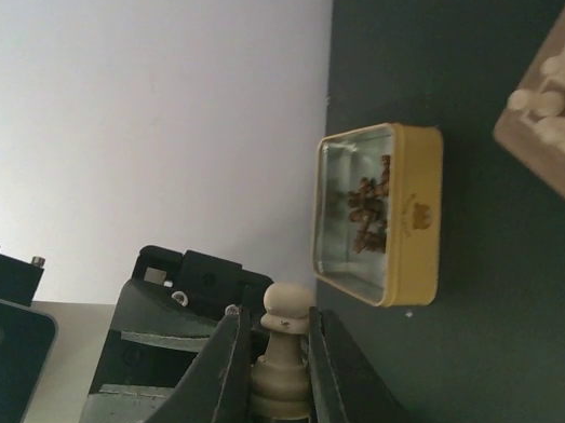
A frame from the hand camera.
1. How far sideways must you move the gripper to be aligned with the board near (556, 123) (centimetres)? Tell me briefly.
Probably 16.1 cm right.
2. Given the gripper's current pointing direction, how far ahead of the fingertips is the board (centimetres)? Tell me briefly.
16.4 cm in the pointing direction.
